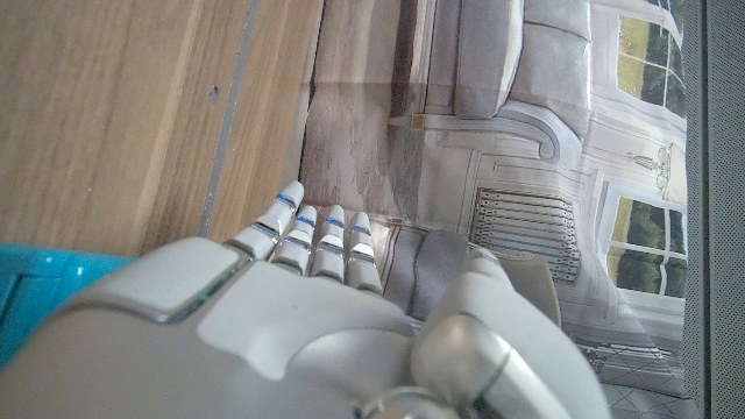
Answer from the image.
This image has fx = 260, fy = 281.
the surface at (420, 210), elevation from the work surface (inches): 11.0
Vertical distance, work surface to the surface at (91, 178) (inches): 0.0
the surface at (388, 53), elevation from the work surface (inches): 6.4
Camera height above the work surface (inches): 4.9
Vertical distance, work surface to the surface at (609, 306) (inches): 24.5
